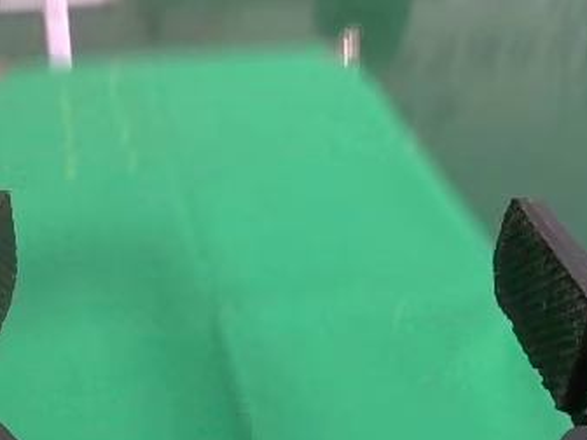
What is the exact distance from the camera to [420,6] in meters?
2.80

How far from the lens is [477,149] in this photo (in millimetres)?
2140

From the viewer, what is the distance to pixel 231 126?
1.02 meters

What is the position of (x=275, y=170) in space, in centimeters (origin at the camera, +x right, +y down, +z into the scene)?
(-2.5, -6.3, 95.3)

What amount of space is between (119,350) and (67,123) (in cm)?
42.1

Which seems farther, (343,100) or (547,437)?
(343,100)

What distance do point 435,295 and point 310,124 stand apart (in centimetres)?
33.2

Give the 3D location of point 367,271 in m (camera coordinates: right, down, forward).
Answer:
(0.076, 0.053, 0.824)

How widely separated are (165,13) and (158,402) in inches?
87.52

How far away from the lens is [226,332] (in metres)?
0.75

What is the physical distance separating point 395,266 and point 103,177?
1.220 ft

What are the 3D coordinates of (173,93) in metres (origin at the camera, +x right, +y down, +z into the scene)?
(-0.175, -0.184, 1.089)

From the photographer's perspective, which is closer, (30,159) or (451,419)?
(451,419)

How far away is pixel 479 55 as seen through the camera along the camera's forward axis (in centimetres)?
254.2

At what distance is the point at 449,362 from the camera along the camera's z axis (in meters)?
0.74

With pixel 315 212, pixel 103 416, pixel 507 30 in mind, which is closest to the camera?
pixel 103 416

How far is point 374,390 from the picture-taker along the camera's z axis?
0.71 metres

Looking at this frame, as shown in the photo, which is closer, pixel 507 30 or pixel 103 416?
pixel 103 416

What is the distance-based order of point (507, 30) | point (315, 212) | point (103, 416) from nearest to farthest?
point (103, 416)
point (315, 212)
point (507, 30)

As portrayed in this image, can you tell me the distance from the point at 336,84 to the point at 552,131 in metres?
1.28

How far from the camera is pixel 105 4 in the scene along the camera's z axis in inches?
106.83

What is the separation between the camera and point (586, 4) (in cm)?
284.9

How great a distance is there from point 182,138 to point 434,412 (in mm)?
494
